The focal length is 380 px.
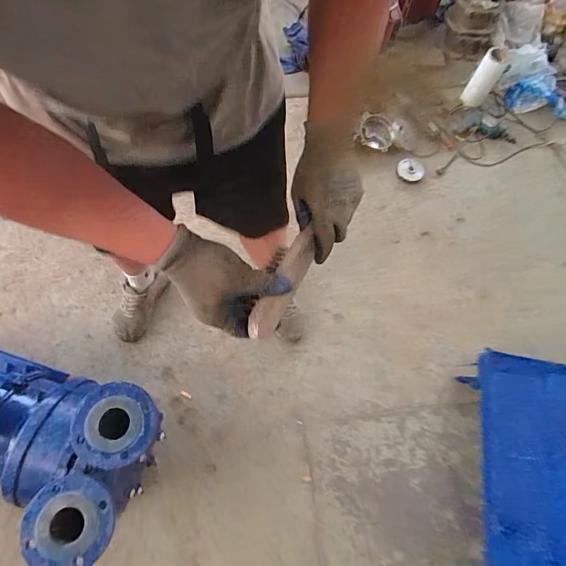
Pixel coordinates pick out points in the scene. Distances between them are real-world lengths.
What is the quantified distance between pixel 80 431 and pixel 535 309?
1599mm

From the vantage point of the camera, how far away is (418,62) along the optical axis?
1.826 metres

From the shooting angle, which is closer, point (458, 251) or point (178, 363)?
point (178, 363)

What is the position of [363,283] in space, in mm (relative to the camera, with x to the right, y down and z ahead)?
(298, 1, 1397)

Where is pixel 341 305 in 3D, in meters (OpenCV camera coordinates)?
(0.208, 0.081, 1.351)

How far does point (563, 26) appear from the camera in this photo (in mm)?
2004

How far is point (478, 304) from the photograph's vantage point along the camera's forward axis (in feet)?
4.680

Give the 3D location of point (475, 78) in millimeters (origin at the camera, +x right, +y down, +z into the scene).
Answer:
(895, -953, 1757)

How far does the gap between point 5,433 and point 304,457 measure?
0.804 m

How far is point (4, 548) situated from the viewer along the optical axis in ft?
3.539

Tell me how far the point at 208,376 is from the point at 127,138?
88.3 centimetres

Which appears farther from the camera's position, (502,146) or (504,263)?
(502,146)

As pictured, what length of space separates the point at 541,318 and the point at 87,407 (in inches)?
62.21

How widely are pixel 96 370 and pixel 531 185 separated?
1904 mm

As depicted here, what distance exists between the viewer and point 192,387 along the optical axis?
124.4 centimetres

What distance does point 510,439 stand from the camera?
1038mm

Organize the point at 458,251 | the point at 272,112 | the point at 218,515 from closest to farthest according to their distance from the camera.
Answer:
the point at 272,112 < the point at 218,515 < the point at 458,251

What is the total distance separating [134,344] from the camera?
1.303 metres

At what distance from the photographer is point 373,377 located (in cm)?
129.2

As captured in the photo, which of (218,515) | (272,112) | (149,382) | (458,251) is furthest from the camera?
(458,251)

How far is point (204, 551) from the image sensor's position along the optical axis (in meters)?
1.082

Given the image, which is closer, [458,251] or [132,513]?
[132,513]

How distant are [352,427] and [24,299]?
121.2 centimetres
